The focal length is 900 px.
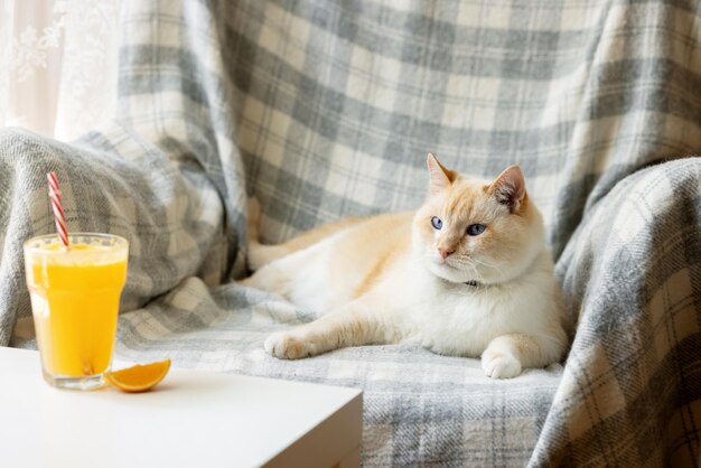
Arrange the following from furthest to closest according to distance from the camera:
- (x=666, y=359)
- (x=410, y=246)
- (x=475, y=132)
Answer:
1. (x=475, y=132)
2. (x=410, y=246)
3. (x=666, y=359)

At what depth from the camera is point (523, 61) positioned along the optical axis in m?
2.04

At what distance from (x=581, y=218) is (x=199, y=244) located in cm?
83

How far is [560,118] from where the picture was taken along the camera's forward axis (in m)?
1.96

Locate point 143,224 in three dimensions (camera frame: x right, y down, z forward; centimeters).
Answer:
(-41, -2, 176)

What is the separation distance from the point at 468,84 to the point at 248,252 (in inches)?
25.4

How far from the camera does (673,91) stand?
185cm

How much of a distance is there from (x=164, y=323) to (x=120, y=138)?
0.49 m

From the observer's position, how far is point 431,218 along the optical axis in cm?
151

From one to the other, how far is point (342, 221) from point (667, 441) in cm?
92

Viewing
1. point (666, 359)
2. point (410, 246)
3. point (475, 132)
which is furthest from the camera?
point (475, 132)

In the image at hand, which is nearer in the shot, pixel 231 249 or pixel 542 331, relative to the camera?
pixel 542 331

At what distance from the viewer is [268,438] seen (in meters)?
0.79

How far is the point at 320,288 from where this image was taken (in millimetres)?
1914

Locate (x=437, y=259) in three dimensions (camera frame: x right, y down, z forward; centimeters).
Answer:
(14, 4, 146)

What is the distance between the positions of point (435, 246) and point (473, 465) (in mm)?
378

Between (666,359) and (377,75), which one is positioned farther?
(377,75)

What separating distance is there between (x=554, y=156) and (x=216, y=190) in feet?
2.55

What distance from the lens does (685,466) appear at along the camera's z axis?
139cm

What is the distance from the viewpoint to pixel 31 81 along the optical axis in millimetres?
1909

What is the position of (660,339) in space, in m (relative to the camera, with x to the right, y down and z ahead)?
(0.47, 0.16, 1.37)

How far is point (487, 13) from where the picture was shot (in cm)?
206

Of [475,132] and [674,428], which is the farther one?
[475,132]
